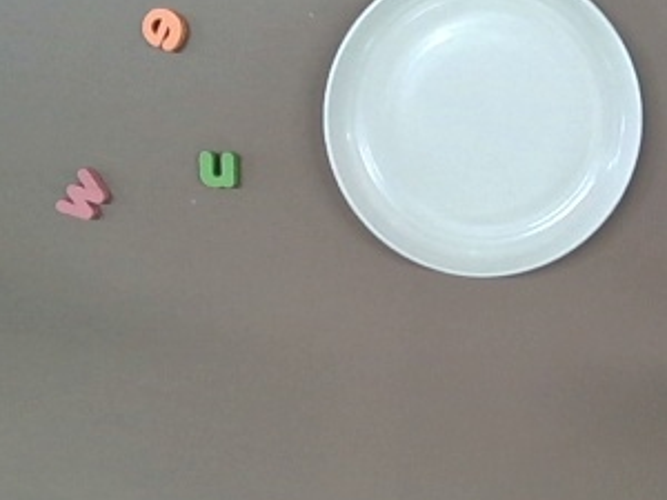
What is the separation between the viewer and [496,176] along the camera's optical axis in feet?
1.81

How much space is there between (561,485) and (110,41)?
17.01 inches

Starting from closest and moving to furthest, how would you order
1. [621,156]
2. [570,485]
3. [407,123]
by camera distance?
[621,156] → [407,123] → [570,485]

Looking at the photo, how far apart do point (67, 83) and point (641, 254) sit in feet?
1.31

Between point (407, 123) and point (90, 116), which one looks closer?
point (407, 123)

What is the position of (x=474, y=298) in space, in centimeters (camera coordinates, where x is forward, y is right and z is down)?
(58.1, 9.6, 3.3)

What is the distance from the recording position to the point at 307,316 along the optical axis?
60.9 centimetres

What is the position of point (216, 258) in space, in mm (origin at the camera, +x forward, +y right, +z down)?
(613, -77, 6)

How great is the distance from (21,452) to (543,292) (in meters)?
0.40

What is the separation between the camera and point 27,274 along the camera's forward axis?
64.6 cm

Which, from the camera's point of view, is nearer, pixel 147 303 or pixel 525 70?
pixel 525 70

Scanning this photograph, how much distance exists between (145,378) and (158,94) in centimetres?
20.2

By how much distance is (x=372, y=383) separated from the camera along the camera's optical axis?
610mm

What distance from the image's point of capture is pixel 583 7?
500 millimetres

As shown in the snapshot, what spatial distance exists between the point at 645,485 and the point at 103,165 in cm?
43.6

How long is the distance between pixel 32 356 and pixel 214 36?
26.7 cm

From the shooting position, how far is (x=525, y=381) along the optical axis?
23.08 inches

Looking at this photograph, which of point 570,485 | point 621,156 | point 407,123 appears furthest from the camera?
point 570,485

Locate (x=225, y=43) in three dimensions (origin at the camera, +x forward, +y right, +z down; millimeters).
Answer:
(577, -68, -135)

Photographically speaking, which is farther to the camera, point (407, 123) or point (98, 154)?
point (98, 154)

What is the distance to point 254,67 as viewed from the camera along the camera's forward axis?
0.58 m

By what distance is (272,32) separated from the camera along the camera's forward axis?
0.57 m

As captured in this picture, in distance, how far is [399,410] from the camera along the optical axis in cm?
61.1
